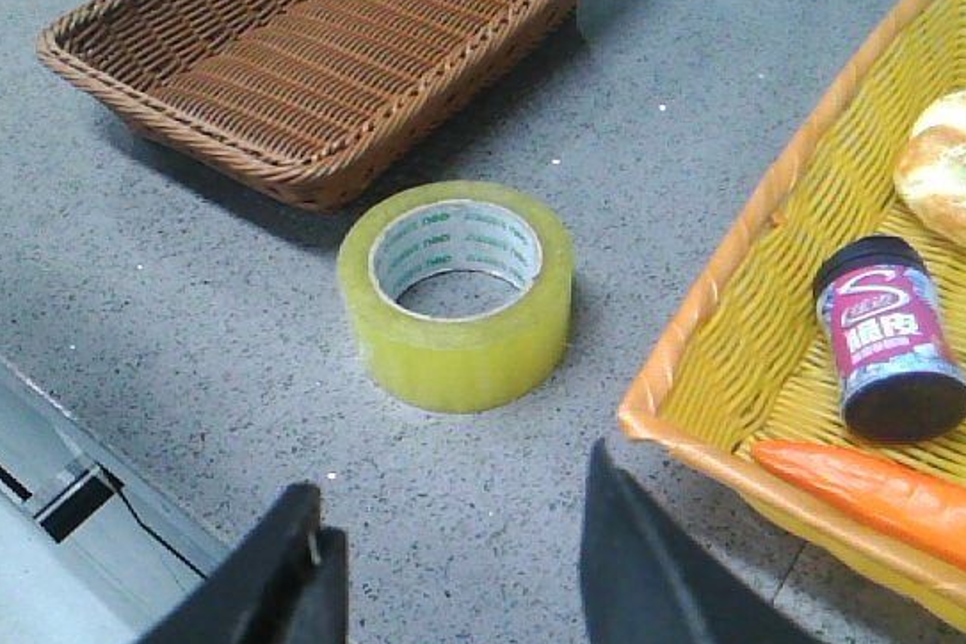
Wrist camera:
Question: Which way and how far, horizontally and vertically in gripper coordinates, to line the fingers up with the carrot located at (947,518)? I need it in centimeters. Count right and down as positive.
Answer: 17.6, 11.2

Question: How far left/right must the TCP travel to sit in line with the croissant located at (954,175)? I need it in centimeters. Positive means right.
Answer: 24.1

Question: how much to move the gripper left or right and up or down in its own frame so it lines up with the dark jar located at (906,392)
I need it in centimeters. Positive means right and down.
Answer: 17.6, 8.2

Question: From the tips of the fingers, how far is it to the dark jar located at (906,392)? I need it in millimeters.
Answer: 287

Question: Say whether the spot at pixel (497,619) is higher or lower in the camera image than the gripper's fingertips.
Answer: lower

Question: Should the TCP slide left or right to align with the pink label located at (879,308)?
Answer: right

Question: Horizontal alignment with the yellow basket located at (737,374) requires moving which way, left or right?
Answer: right

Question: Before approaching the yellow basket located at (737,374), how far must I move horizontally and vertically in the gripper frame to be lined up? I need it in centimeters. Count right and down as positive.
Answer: 11.9, 8.7

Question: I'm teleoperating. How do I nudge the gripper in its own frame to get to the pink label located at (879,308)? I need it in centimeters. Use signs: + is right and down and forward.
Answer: 17.5, 5.9, 24.2

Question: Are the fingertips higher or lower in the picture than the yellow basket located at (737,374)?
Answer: lower

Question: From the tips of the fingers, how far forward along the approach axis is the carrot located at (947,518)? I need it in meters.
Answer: 0.171

